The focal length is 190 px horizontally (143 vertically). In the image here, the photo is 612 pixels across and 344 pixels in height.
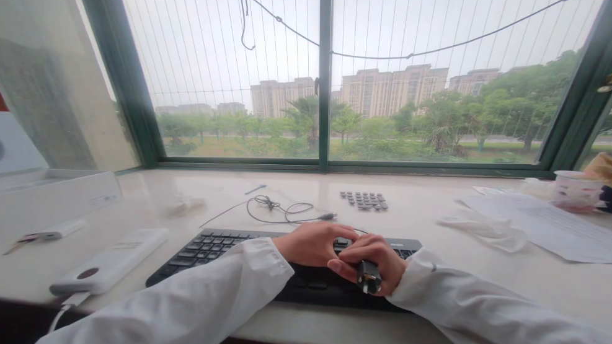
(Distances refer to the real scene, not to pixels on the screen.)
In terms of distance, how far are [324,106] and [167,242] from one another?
2.466 ft

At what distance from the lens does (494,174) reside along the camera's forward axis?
0.814 m

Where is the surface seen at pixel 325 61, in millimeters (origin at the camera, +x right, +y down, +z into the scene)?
(72, -548, 706)

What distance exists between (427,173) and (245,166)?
903 mm

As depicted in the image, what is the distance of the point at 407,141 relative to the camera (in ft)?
17.756

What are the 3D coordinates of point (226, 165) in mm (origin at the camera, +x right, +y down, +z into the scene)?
(-437, -50, 1072)

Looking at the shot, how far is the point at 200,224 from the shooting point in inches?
18.50

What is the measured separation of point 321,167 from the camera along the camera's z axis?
0.902 metres

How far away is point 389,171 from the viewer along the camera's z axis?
0.874 m

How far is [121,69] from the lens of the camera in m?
0.854

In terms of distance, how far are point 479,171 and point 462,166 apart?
74 mm

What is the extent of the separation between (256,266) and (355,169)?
2.411 feet

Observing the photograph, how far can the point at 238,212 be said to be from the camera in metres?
0.521

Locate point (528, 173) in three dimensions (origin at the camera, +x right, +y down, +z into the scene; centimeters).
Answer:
(96.4, 0.5, 79.4)

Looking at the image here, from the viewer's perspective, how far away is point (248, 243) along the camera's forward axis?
0.930ft

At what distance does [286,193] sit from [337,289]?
42.7 cm

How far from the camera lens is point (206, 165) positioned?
3.596 feet

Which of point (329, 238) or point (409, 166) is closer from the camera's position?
point (329, 238)

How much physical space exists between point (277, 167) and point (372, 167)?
464 millimetres
